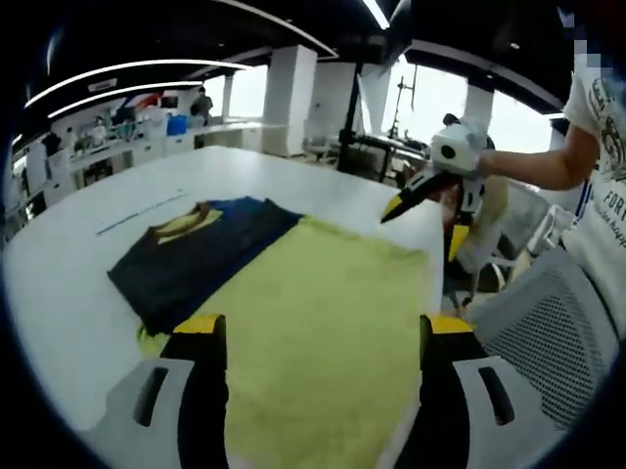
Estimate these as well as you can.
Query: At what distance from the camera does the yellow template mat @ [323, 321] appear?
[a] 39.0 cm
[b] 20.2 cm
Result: b
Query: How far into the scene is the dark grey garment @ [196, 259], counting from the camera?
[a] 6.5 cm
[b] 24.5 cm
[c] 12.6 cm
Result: b
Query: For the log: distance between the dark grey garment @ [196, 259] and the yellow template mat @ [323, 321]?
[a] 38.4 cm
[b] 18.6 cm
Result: b
